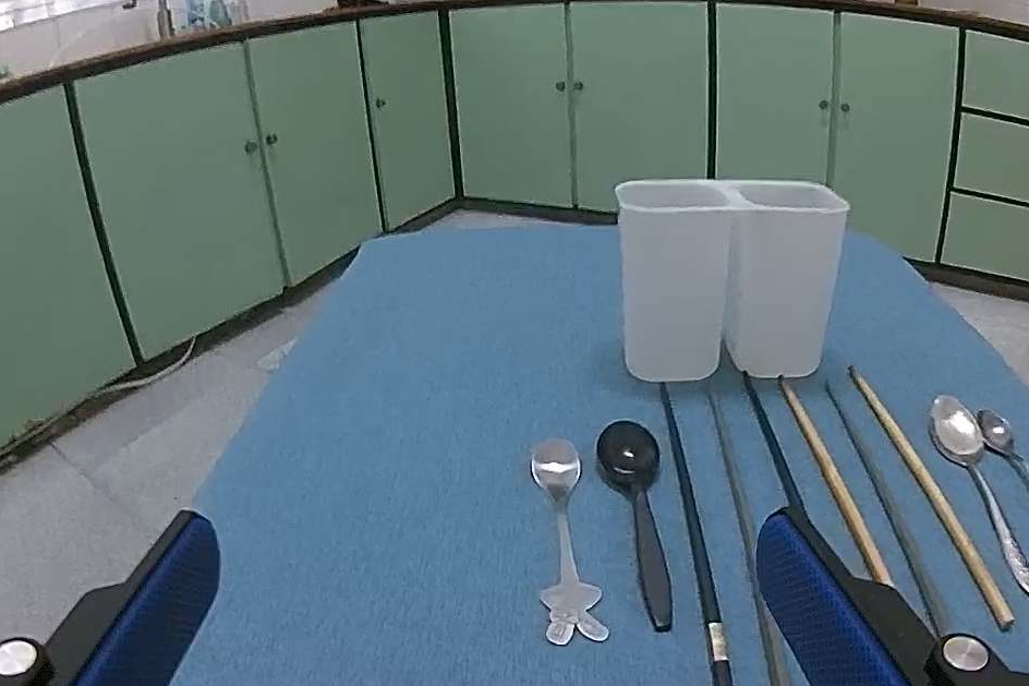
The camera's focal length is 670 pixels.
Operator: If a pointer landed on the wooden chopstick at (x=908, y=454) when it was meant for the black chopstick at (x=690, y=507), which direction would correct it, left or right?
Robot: left
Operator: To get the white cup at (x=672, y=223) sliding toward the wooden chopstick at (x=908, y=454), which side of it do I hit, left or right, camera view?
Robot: left
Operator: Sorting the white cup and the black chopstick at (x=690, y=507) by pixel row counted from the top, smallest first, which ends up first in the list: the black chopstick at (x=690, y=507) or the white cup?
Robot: the white cup
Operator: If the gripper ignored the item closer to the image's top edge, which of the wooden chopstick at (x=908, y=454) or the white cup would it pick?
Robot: the wooden chopstick
